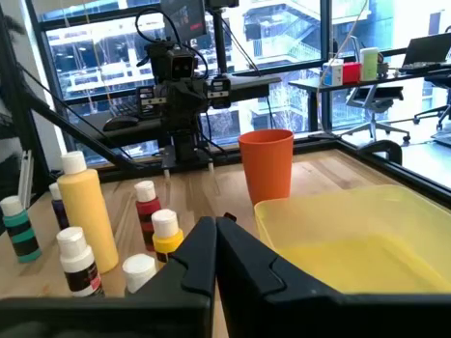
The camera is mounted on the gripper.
1. From the viewpoint of someone looking out from the camera, is the translucent yellow tray at pixel (368, 237) on their right or left?
right
2. Which side of centre, right or left, is the only one the round white cap at pixel (140, 265) is present in?
left
